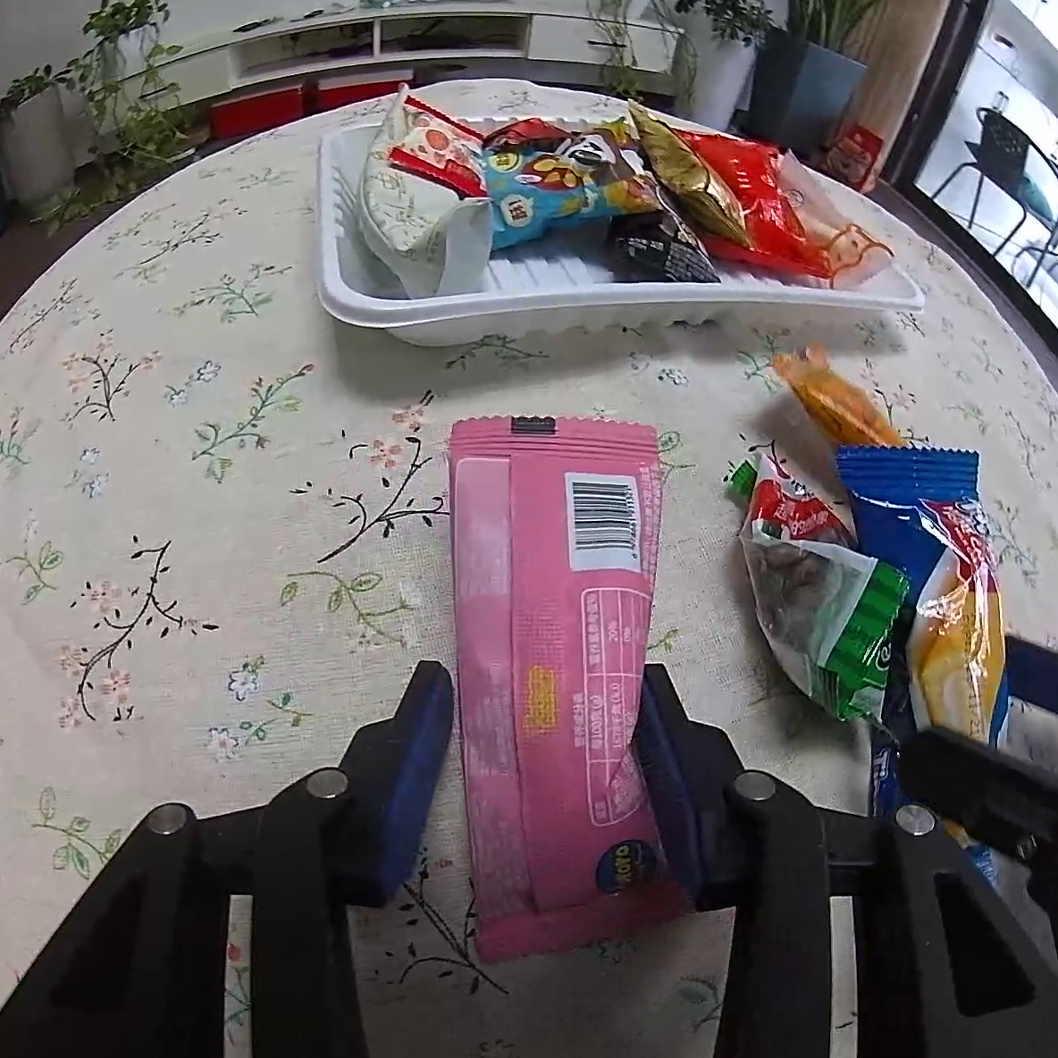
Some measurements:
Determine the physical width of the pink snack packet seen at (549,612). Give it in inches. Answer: 1.4 inches
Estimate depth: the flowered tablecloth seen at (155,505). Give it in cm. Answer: 13.7 centimetres
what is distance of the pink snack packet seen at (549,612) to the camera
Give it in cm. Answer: 10.3 centimetres
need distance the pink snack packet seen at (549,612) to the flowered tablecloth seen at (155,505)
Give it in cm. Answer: 12.5 centimetres
